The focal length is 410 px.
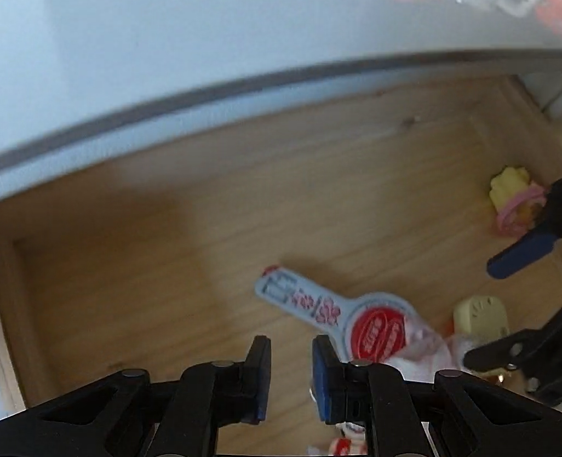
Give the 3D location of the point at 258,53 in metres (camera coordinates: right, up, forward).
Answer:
(-0.008, 0.062, 0.136)

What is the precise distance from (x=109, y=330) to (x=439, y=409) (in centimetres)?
20.5

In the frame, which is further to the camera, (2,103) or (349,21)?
(349,21)

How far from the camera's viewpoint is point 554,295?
0.314m

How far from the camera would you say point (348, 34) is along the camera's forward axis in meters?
0.151

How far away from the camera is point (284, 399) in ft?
0.792

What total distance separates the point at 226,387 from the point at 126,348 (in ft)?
0.517

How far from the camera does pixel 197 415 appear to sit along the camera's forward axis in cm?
7.4

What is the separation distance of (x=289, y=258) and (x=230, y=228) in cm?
4.4

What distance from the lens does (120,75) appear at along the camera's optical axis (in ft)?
0.400

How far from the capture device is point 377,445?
6.4 cm

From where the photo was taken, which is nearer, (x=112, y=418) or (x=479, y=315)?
(x=112, y=418)

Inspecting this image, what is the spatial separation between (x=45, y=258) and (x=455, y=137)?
13.59 inches

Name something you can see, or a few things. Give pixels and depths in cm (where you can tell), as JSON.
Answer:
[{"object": "glossy grey tabletop", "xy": [124, 48], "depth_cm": 12.6}, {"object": "open wooden drawer", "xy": [136, 235], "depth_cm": 25.4}, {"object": "round red label", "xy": [378, 333]}, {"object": "pale yellow keychain tag", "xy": [480, 316], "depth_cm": 26.9}]

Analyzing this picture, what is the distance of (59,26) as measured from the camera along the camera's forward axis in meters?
0.123

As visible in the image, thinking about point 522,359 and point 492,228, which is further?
point 492,228

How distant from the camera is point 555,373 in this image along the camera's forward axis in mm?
175

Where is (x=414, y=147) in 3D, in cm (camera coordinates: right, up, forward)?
(11.2, 6.9, 32.8)
